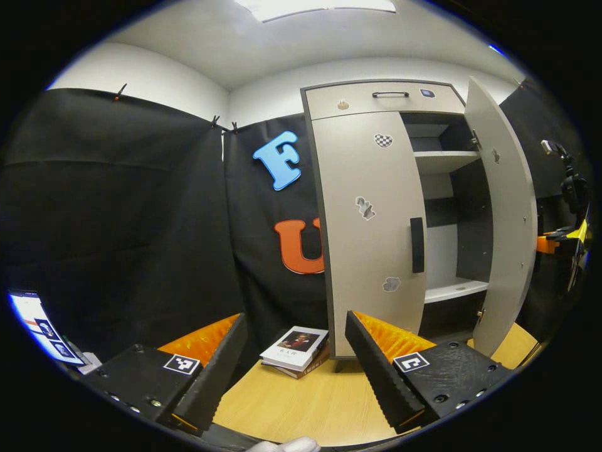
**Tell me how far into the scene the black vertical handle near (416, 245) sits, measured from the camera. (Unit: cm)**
39.6 centimeters

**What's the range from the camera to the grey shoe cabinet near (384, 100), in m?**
0.417 meters

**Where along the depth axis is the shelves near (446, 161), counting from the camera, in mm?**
434 millimeters

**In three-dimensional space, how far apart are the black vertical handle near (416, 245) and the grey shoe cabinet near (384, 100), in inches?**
17.5 inches

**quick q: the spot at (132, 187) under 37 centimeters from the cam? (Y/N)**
N

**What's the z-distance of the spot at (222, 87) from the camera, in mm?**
1374 millimeters

